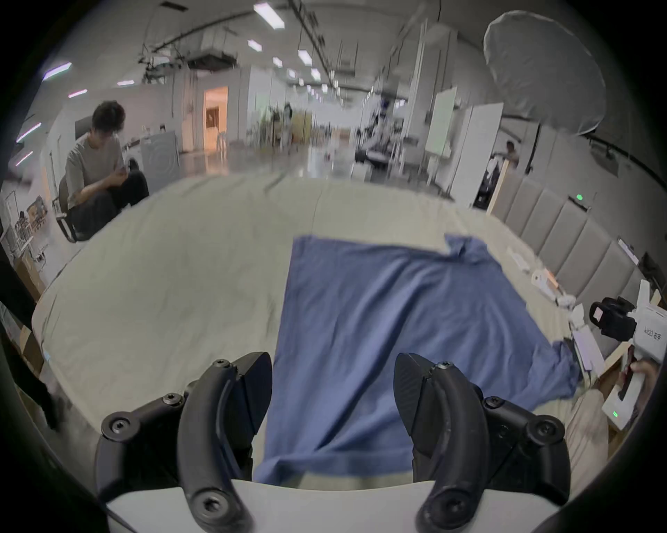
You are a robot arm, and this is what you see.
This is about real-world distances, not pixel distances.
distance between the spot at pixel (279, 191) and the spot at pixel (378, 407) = 0.865 m
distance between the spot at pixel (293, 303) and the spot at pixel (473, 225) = 1.025 m
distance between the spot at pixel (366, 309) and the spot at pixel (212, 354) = 0.270 m
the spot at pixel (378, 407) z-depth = 0.218 m
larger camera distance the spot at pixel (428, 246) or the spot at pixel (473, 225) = The spot at pixel (473, 225)
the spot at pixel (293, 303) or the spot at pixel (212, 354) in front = The spot at pixel (212, 354)
